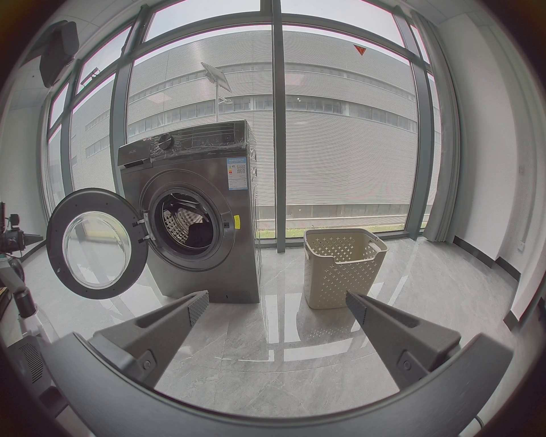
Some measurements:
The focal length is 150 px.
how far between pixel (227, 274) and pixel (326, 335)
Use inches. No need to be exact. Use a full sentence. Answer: From pixel (227, 274) to pixel (326, 335) it is 21 in.
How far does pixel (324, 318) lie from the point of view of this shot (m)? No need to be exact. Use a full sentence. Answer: From the lens, pixel (324, 318) is about 0.61 m away.
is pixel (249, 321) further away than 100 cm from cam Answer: no
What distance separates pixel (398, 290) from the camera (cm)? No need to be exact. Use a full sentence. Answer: From the viewpoint of this photo, pixel (398, 290) is 68 cm away.
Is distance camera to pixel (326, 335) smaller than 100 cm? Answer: yes
